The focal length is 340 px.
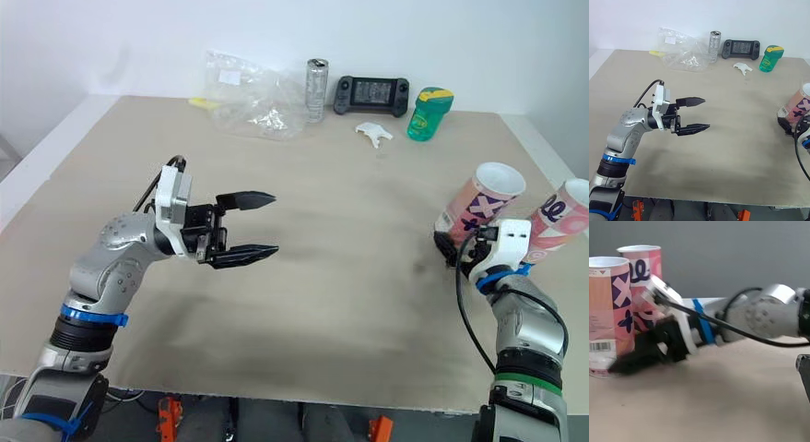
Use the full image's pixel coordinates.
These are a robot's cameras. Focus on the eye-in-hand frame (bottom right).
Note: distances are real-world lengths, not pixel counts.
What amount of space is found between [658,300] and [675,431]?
167 millimetres

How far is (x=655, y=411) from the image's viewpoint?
1.183 feet

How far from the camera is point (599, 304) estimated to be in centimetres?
40.9

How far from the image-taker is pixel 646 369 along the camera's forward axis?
452 mm

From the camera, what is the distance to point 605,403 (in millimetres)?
375

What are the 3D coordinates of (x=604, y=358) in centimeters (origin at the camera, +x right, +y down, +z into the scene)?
(-12.4, 3.5, 43.1)

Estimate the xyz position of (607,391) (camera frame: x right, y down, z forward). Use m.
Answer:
(-0.113, 0.073, 0.402)

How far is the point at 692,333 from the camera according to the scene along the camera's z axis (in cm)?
42.6

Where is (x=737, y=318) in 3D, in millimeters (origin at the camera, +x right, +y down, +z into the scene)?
(45, -16, 413)

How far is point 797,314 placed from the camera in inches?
15.16

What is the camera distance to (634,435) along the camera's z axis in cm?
32.4

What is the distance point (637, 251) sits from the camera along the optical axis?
0.516 m

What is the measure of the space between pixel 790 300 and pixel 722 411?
147mm

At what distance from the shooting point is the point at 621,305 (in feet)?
1.383

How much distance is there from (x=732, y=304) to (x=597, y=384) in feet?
0.650

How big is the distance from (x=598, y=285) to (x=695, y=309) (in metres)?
0.124
